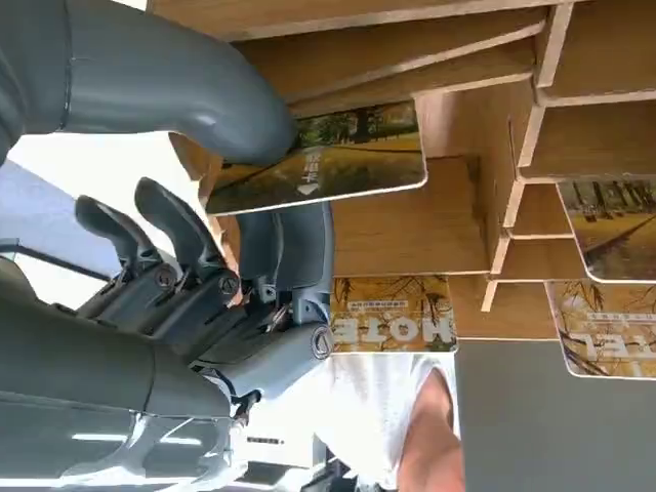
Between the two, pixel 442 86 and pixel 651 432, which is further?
pixel 651 432

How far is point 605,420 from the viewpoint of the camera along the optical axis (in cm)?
29.3

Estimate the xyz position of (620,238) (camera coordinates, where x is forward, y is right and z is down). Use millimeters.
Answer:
(124, 78, -2)

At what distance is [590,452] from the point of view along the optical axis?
283 millimetres

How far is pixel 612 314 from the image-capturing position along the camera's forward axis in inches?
6.43

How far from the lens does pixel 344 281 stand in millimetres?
183

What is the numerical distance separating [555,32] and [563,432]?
267 mm

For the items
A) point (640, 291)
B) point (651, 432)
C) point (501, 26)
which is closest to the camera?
point (501, 26)

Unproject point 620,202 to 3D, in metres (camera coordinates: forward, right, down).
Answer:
(0.132, 0.083, -0.012)

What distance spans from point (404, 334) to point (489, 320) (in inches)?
2.01

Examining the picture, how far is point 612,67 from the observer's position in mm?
119

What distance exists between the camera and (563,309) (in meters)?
0.166

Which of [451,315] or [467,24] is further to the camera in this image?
[451,315]

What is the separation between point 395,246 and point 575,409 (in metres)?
0.202

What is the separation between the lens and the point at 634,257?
0.119m

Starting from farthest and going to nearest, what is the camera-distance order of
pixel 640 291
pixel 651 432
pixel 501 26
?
pixel 651 432 → pixel 640 291 → pixel 501 26

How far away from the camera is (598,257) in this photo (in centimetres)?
12.0

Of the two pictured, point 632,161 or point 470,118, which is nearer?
point 632,161

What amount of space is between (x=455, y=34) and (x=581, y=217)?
2.43 inches

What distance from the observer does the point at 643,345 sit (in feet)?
0.508

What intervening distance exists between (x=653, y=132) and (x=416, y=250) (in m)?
0.085

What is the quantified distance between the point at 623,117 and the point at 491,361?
21.2 cm

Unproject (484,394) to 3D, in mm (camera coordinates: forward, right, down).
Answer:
(308, 105, 101)
